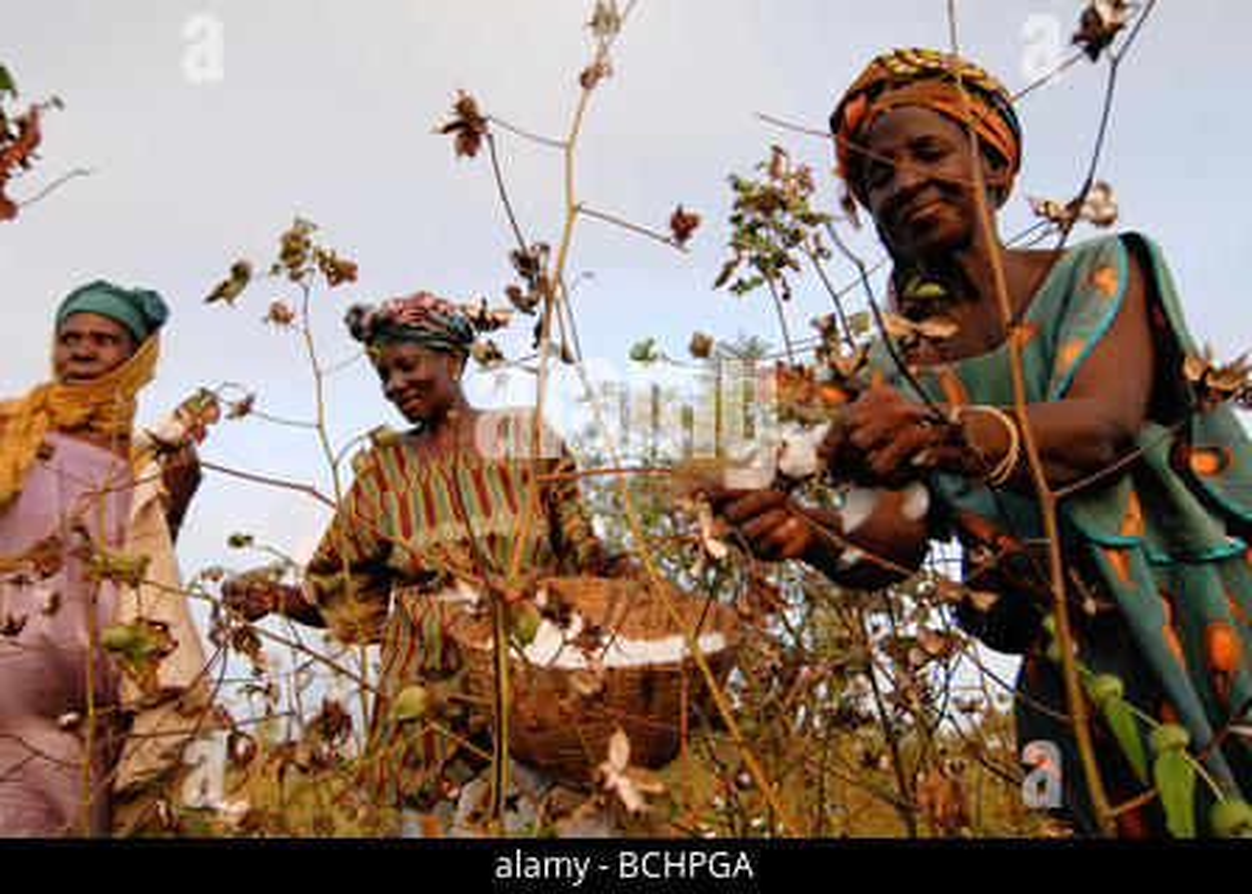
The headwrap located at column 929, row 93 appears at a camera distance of 5 feet.
